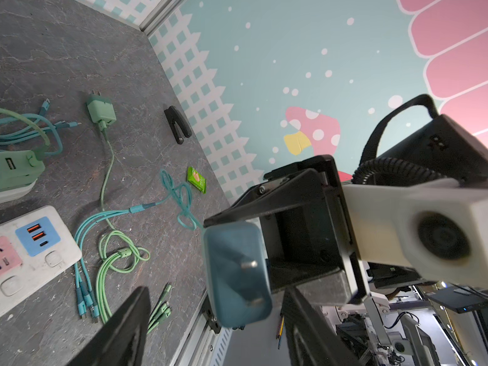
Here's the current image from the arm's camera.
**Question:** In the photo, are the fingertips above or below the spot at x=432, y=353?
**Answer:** above

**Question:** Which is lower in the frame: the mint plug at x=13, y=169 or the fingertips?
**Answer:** the fingertips

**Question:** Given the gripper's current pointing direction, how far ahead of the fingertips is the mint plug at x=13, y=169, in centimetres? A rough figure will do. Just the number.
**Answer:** 13

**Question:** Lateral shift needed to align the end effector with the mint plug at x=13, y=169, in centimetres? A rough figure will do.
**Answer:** left by 20

